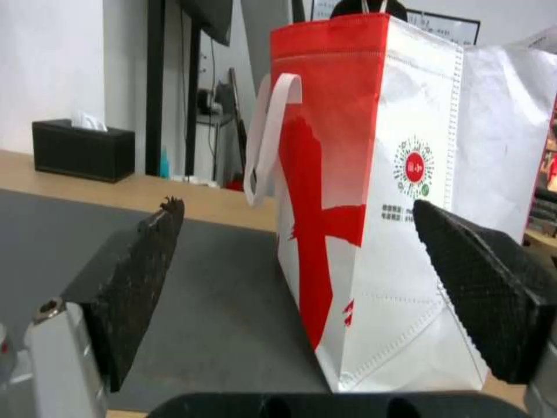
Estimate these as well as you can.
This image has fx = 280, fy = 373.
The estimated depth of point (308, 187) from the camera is 30.5cm.
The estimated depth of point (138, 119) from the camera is 104.1cm.
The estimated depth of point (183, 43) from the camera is 140.7cm.
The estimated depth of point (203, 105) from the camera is 206.4cm.
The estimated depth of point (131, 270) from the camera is 9.4cm.
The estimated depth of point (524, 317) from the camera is 7.2cm.
